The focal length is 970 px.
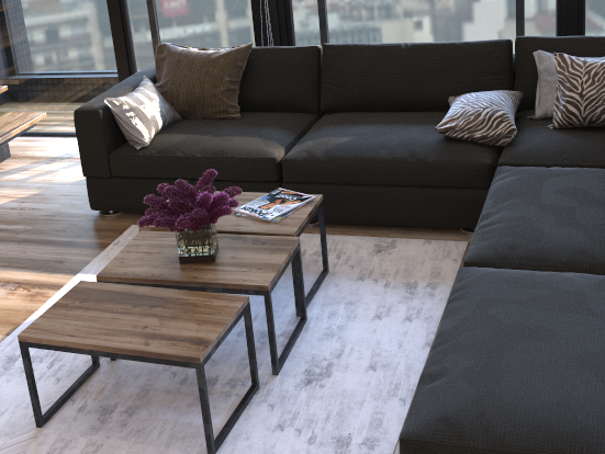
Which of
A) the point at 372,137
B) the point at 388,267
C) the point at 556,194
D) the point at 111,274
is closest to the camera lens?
the point at 111,274

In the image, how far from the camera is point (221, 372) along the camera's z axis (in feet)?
11.4

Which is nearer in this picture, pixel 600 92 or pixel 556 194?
pixel 556 194

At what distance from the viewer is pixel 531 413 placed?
2487 millimetres

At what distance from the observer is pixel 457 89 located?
482cm

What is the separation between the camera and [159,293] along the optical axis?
3.29 metres

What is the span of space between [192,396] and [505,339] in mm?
1108

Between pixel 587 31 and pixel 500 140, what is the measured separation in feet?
3.84

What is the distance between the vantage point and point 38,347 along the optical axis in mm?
3079

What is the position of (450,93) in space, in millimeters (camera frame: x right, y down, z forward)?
(724, -657, 4832)

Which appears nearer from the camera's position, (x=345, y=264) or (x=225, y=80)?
(x=345, y=264)

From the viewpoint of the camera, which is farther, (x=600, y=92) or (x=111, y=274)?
(x=600, y=92)

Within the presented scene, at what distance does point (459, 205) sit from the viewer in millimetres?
4325

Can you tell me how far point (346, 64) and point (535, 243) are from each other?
1.91 m

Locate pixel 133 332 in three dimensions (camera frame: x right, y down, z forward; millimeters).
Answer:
(-532, 333, 3049)

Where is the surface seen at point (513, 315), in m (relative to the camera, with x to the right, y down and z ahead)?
(0.61, 0.26, 2.94)

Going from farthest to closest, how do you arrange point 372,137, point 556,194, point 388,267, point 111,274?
point 372,137 > point 388,267 > point 556,194 > point 111,274

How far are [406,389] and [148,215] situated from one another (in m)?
1.07

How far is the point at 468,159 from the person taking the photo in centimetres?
426

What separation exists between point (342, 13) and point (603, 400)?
3.44 metres

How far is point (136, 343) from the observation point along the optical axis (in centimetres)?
298

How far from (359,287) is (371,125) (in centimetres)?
105

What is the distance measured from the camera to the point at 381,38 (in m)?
5.48
